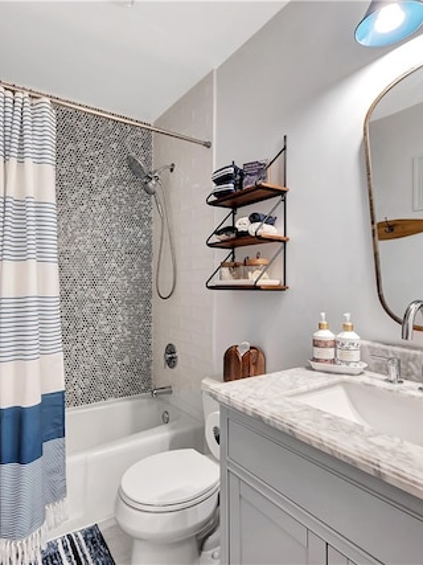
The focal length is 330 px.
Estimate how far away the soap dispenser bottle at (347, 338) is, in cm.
109.7
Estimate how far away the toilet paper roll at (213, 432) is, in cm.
157.5
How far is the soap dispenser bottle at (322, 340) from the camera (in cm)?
115.8
